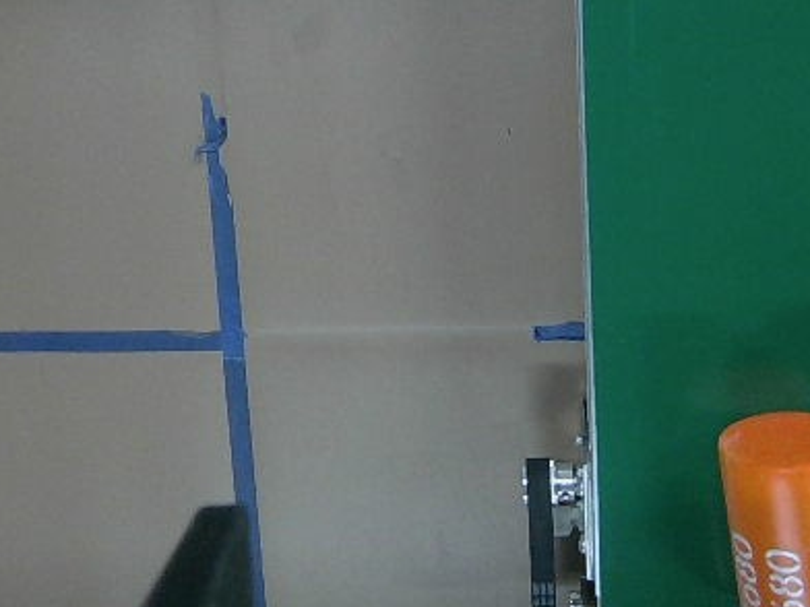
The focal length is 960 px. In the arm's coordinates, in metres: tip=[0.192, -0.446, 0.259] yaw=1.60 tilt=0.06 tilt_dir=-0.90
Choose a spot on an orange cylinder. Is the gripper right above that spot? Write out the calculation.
Orange cylinder: at (786, 461)
Going straight down, the gripper lands at: (525, 233)
Error right in the picture ≈ 0.080 m
Error up in the picture ≈ -0.051 m
Picture right, in the arm's axes = (cos(yaw), sin(yaw)) = (cos(1.60), sin(1.60)) = (-0.029, 1.000)
Picture up, in the arm's axes = (-sin(yaw), cos(yaw)) = (-1.000, -0.029)
Move = error right × picture right + error up × picture up = 0.080 × (-0.029, 1.000) + (-0.051) × (-1.000, -0.029) = (0.049, 0.081) m
New position = tip + move = (0.192, -0.446) + (0.049, 0.081) = (0.241, -0.365) m
Length of the move = √(0.049² + 0.081²) = 0.095 m
Lined up (within 0.02 m)? 0.095 ≥ 0.02, so no
